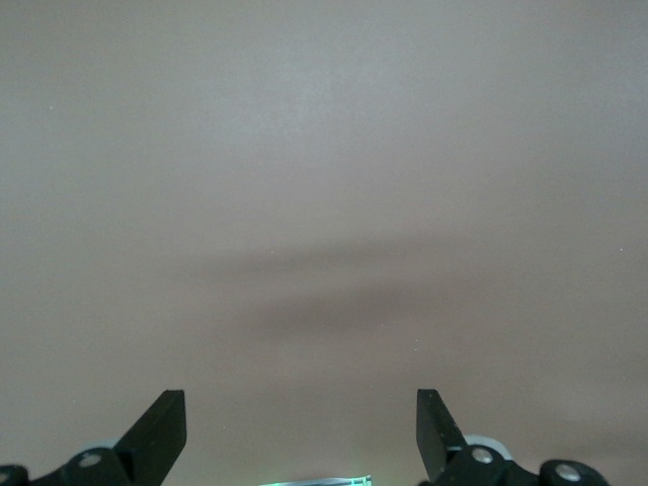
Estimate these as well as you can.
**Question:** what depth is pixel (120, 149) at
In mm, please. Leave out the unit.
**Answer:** 503

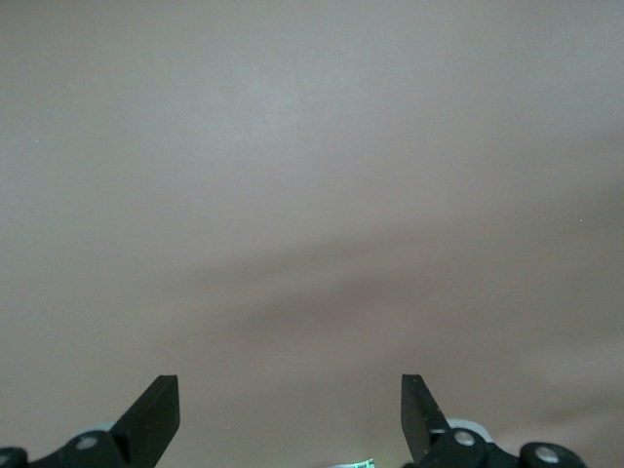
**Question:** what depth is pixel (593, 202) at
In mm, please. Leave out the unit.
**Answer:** 528

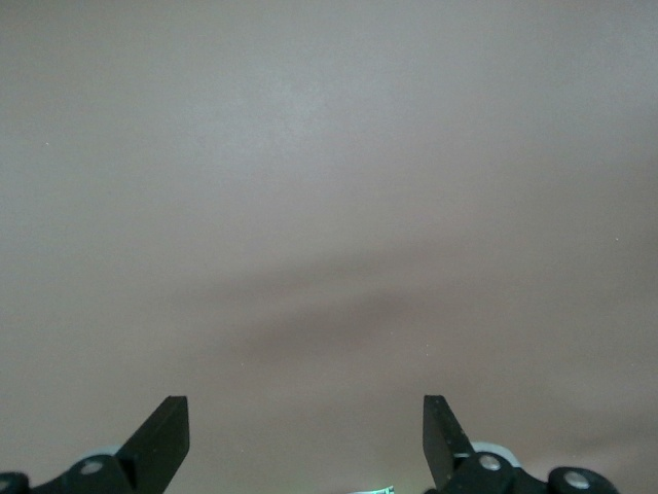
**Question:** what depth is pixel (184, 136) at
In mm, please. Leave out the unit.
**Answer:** 496

